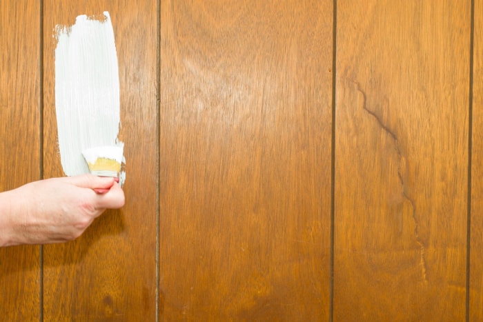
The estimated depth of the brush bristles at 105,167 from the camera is 63.6 centimeters.
